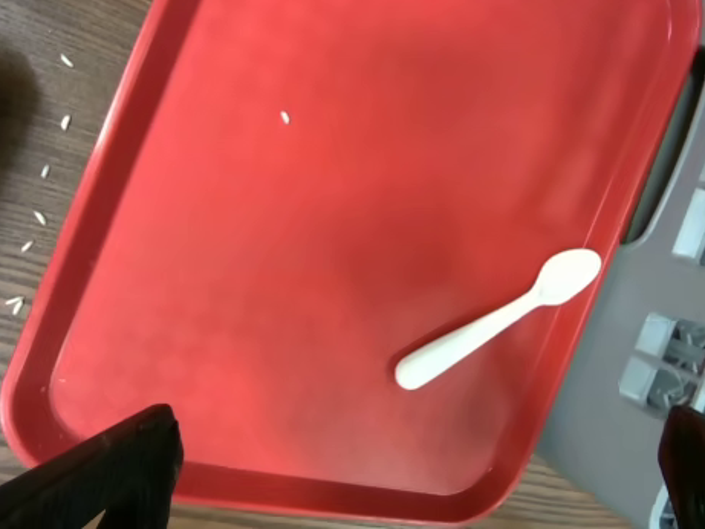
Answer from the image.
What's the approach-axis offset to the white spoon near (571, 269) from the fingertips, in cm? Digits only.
22.3
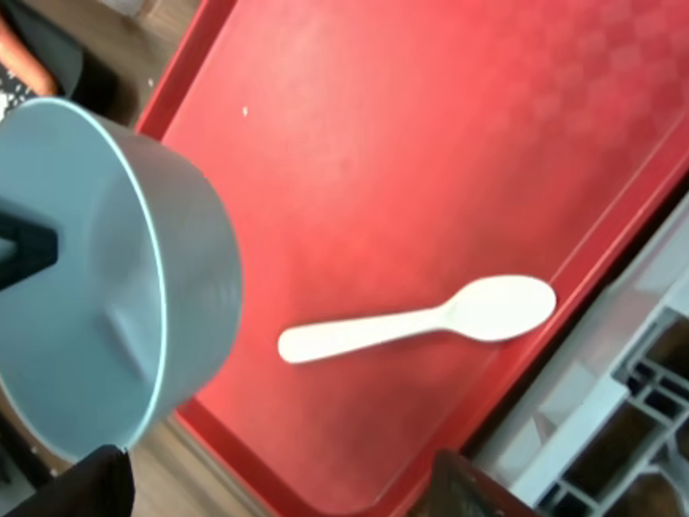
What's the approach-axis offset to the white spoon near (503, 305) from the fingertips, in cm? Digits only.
16.7
